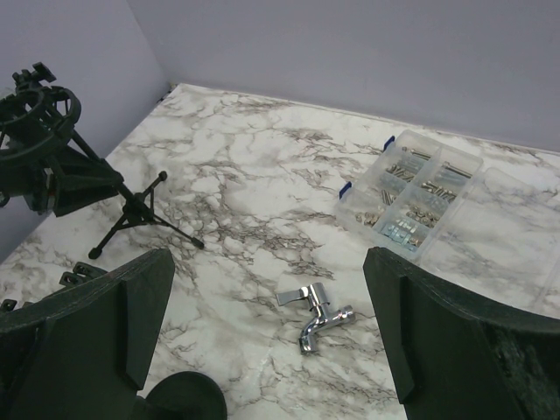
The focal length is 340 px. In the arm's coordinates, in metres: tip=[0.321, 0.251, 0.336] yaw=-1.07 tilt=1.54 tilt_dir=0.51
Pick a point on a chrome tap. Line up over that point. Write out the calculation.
Chrome tap: pixel (325, 318)
Going straight down, the gripper lands at: (326, 396)
Error right in the picture ≈ 0.009 m
Error up in the picture ≈ 0.084 m
Picture right, in the arm's axes = (cos(yaw), sin(yaw)) = (cos(-1.07), sin(-1.07)) = (0.480, -0.877)
Picture up, in the arm's axes = (-sin(yaw), cos(yaw)) = (0.877, 0.480)
Move = error right * picture right + error up * picture up = 0.009 * (0.480, -0.877) + 0.084 * (0.877, 0.480) = (0.078, 0.032) m
New position = tip + move = (0.321, 0.251) + (0.078, 0.032) = (0.399, 0.283) m
Distance to move = sqrt(0.078^2 + 0.032^2) = 0.084 m
Already lined up (within 0.02 m)? 0.084 >= 0.02, so no
